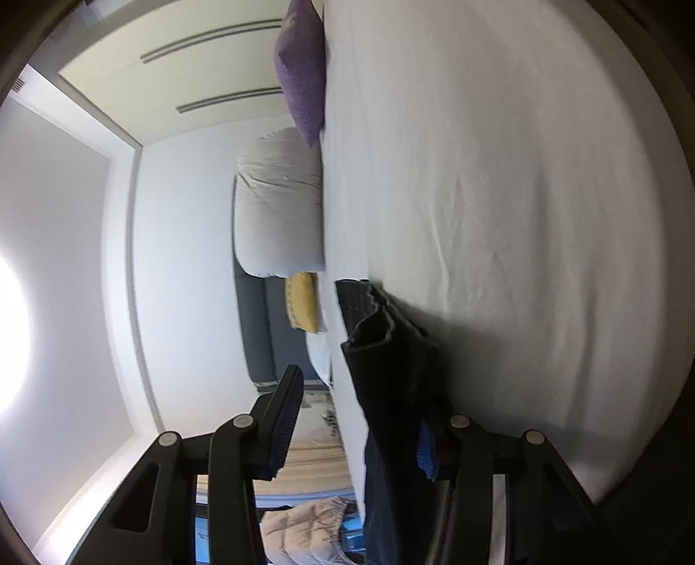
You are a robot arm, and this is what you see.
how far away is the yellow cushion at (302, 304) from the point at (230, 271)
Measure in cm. 98.3
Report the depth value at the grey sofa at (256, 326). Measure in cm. 210.2
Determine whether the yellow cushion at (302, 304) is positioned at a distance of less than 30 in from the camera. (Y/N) N
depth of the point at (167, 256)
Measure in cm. 202.7
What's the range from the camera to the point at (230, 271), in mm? 2125
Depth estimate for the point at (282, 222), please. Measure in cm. 91.0
